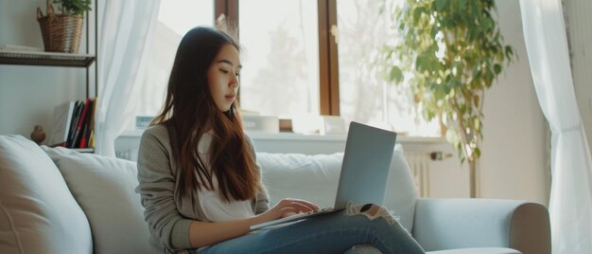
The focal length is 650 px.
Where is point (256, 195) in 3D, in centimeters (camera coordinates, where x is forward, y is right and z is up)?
(173, -10, -18)

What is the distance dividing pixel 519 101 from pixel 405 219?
1.68 meters

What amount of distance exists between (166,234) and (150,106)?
146cm

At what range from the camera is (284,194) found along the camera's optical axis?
7.23 ft

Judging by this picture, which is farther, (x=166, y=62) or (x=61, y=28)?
(x=166, y=62)

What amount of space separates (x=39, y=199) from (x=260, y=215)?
47 centimetres

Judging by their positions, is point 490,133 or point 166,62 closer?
point 166,62

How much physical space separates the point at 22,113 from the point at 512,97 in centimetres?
257

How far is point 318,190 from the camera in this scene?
7.45ft

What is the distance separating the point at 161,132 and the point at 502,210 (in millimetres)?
1061

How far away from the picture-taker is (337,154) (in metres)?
2.48

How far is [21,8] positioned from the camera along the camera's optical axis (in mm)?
2449

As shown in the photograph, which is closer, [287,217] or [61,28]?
[287,217]

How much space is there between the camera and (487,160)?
3.63m

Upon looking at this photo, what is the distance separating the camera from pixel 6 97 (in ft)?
7.93

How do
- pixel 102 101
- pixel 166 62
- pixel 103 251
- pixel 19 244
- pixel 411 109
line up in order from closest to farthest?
1. pixel 19 244
2. pixel 103 251
3. pixel 102 101
4. pixel 166 62
5. pixel 411 109

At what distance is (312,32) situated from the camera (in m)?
3.34

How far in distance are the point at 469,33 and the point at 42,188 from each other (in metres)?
2.28

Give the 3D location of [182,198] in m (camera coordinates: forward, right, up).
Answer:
(1.54, -0.27, -0.17)

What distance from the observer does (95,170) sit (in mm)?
1781

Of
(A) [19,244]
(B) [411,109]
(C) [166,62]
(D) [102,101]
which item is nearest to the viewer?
(A) [19,244]

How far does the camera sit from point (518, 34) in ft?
12.0

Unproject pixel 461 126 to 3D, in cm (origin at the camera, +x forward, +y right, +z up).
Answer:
(320, 81, 0)
